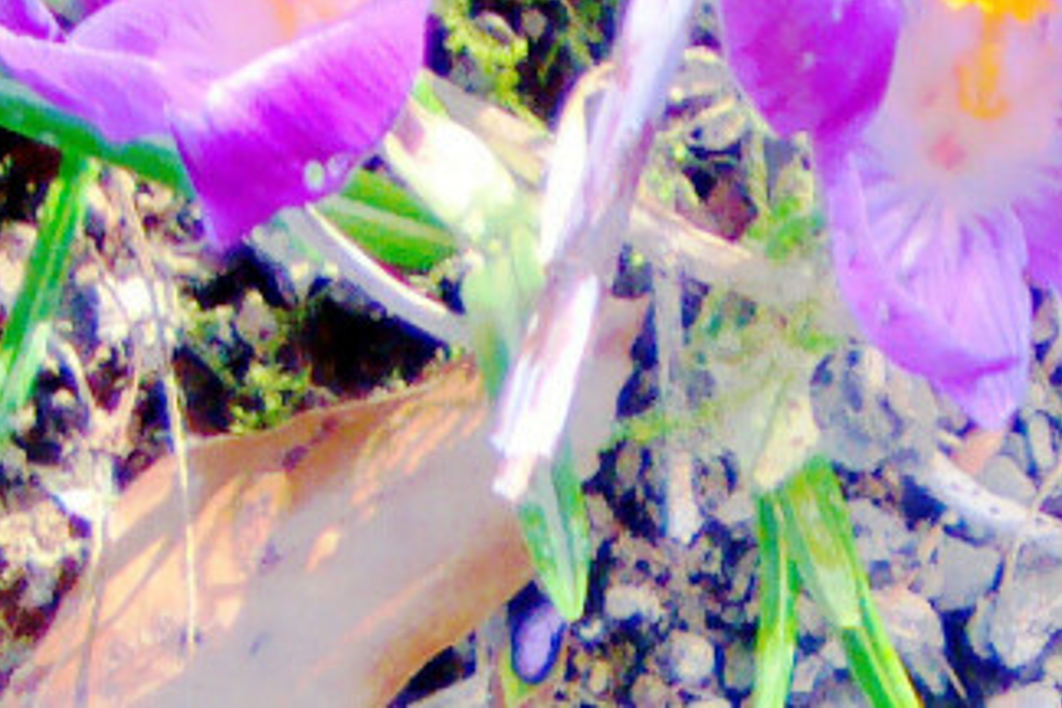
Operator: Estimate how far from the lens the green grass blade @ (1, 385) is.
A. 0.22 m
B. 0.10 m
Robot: A
